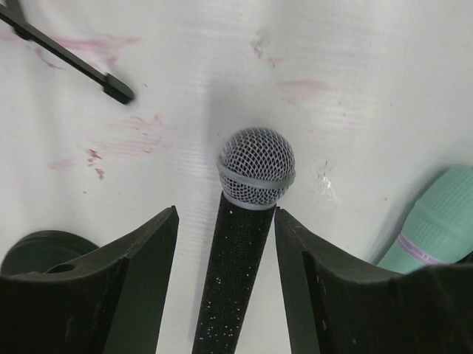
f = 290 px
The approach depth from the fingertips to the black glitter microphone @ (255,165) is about 3.1 centimeters.
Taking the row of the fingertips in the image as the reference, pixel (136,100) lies above it.
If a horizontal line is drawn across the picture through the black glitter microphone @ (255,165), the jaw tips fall below it.
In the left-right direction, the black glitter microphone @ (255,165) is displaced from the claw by 1.6 centimeters right.
